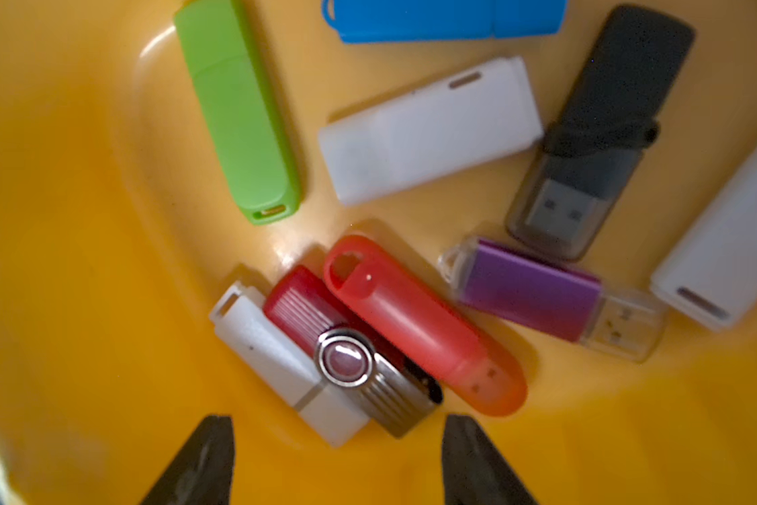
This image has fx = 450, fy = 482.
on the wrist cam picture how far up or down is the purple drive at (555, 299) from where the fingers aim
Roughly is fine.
I'd say 1 cm up.

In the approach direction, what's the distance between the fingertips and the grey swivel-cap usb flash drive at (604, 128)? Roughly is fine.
Estimated 4 cm.

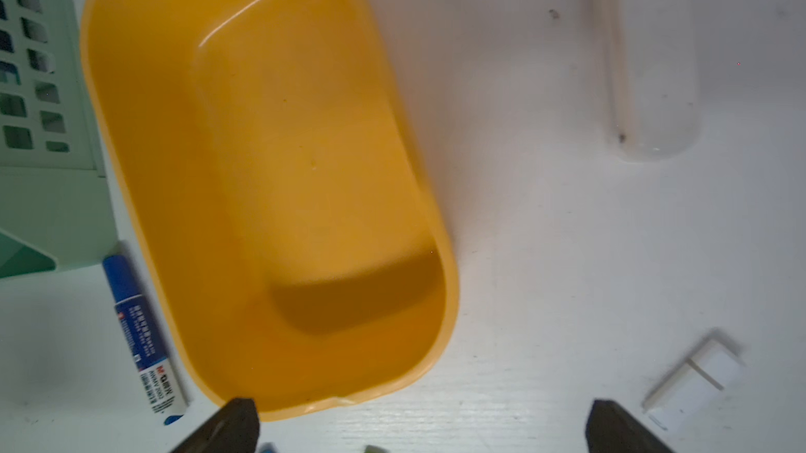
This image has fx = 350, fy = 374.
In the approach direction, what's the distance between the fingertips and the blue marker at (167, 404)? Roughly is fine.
Estimated 12 cm.

